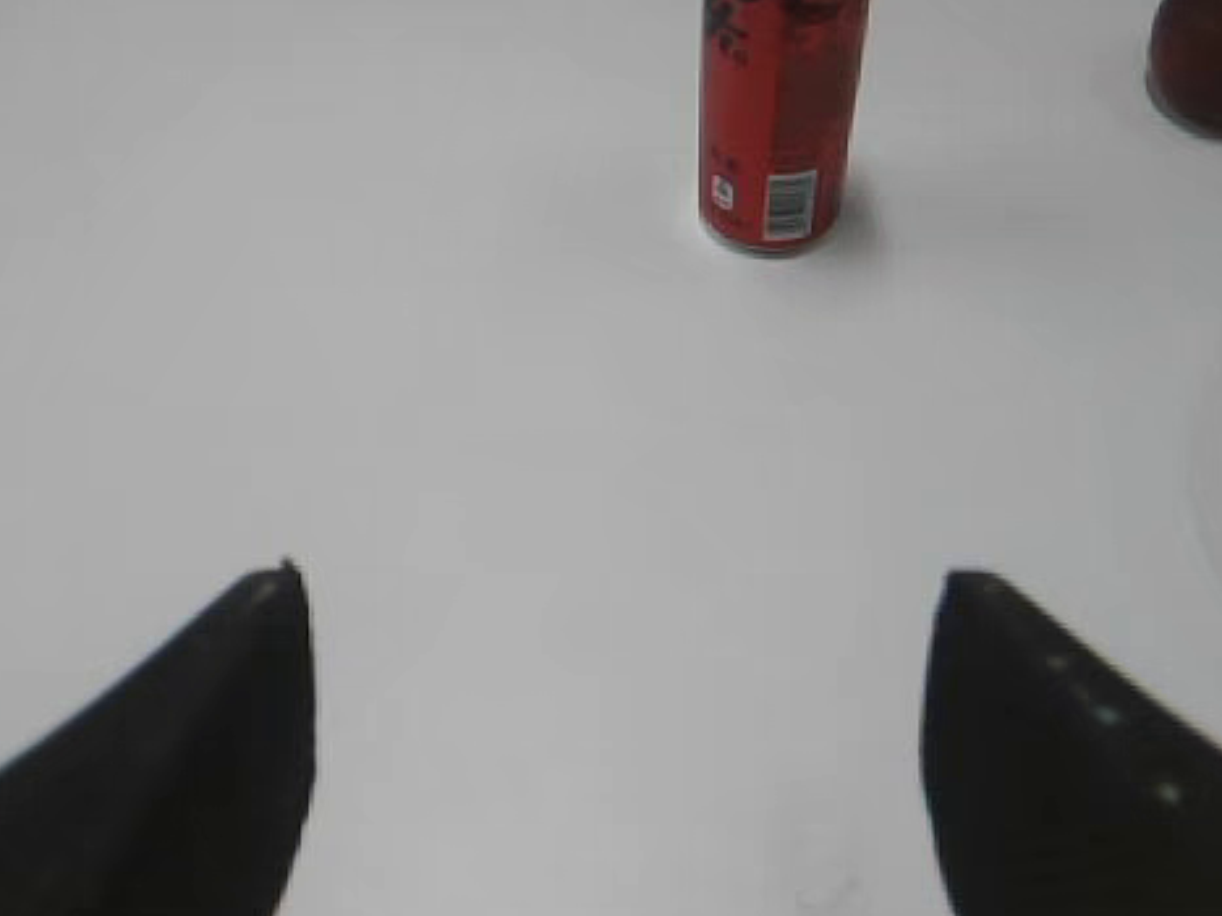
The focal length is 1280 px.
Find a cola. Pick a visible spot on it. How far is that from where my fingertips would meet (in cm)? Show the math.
Where the fingertips would meet: pixel (617, 674), depth ≈ 12.0 cm
Cola: pixel (786, 45), depth ≈ 42.4 cm
Forward = object depth - fingertip depth = 42.4 - 12.0 = 30.4 cm
Right of the fingertips ≈ 6.1 cm
Down from the fingertips ≈ -12.6 cm
Distance = sqrt(forward^2 + right^2 + down^2) = sqrt(30.4^2 + 6.1^2 + (-12.6)^2) = 33.5 cm
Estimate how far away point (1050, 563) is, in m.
0.400
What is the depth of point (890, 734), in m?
0.363
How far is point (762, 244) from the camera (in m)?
0.493
